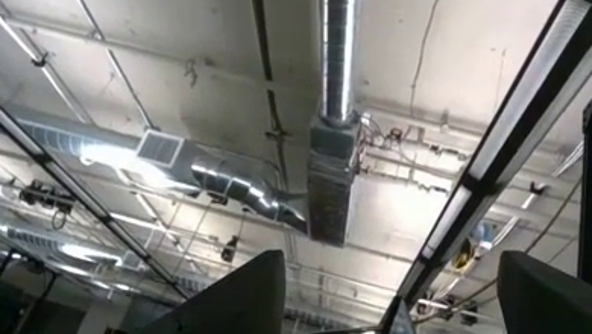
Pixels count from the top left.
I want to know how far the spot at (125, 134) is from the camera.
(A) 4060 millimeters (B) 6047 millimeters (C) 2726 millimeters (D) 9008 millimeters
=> A
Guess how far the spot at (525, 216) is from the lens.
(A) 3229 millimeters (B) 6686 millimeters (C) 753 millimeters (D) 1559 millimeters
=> A
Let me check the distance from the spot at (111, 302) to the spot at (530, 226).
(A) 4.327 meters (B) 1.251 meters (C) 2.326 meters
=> A
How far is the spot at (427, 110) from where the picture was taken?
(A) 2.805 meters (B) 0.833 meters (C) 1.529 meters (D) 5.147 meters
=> A
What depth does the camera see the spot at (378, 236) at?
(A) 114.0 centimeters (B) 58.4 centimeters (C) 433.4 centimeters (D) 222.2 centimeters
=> C
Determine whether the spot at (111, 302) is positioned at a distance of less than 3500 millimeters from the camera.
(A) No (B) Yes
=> A
